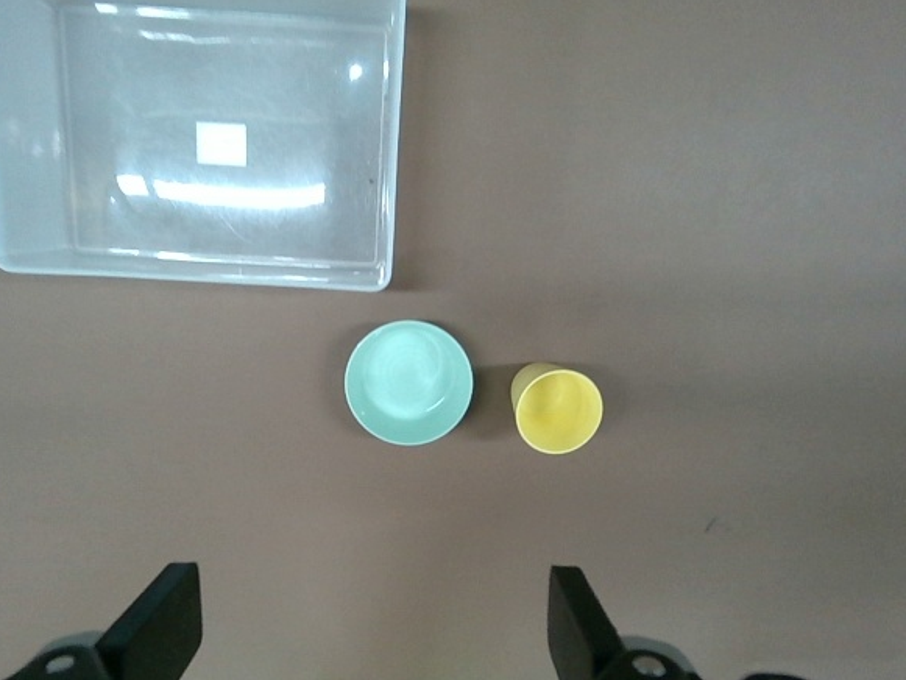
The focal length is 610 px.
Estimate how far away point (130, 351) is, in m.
0.594
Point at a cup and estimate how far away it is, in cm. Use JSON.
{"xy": [557, 410], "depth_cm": 56.2}
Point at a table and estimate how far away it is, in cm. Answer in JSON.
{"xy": [371, 618], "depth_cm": 66.4}
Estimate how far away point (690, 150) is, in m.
0.561
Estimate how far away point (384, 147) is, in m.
0.555
